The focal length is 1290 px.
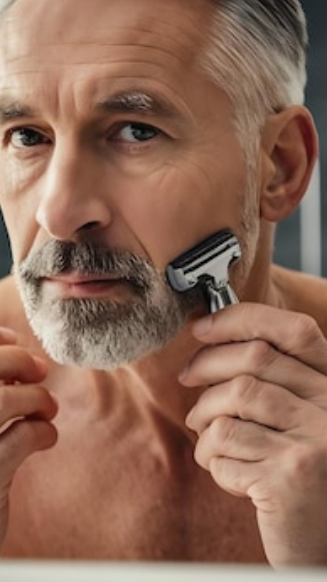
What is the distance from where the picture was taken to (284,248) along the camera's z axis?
0.66m

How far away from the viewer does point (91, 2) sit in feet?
2.09

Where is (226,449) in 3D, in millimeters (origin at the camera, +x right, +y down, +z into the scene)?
(32, 80, 652)

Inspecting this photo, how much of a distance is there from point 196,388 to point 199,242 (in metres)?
0.08

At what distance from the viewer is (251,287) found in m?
0.65

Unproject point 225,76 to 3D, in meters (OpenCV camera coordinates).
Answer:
(0.03, -0.11, 0.65)

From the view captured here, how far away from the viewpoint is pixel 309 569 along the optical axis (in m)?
0.61

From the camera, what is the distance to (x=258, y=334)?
639 millimetres

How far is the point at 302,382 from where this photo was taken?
632 mm

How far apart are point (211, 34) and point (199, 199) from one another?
83 millimetres

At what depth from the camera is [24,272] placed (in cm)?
67

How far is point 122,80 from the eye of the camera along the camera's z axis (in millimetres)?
640

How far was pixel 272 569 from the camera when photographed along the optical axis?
0.61 m

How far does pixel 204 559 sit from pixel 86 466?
0.30 ft

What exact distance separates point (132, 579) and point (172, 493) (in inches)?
3.8

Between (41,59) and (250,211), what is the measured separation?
0.43 feet

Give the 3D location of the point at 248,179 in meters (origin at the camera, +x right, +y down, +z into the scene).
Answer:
(0.04, -0.06, 0.66)

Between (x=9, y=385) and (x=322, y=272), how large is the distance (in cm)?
18
